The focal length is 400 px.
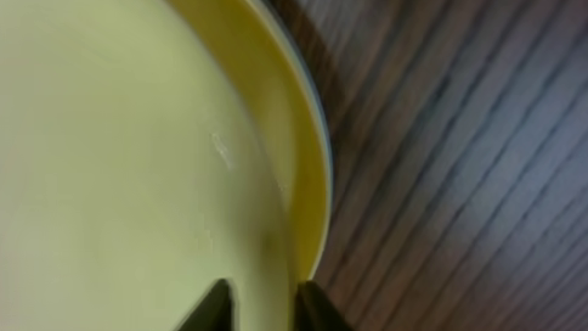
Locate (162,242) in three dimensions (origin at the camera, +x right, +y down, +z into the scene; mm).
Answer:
(-38, 22, 111)

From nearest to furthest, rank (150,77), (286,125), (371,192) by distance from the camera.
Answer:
(150,77) < (286,125) < (371,192)

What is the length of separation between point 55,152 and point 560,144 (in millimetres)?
157

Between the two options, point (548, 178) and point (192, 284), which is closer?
point (192, 284)

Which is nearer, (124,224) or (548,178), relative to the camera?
(124,224)

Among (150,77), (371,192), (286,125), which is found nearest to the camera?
(150,77)

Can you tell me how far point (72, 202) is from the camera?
0.368ft

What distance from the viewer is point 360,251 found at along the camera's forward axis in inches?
6.26

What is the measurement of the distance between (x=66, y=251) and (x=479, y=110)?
0.139m

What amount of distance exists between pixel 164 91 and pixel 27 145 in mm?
46

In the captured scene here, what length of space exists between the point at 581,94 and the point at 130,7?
13.3 cm

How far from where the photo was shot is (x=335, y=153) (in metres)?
0.142

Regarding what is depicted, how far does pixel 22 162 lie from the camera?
11.0cm

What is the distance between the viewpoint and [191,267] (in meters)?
0.110

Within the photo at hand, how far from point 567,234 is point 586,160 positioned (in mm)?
29

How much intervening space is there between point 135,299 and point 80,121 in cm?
5.7

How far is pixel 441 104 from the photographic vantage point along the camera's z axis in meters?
0.131

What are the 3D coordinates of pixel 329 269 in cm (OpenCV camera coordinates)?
(1.4, 4.2, 16.4)

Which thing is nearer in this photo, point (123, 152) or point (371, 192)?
point (123, 152)

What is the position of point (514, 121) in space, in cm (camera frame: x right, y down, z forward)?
(7.1, -1.4, 13.2)

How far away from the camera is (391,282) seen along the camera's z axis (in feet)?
0.538

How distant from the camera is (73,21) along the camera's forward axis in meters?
0.095

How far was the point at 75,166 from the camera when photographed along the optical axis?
108 millimetres
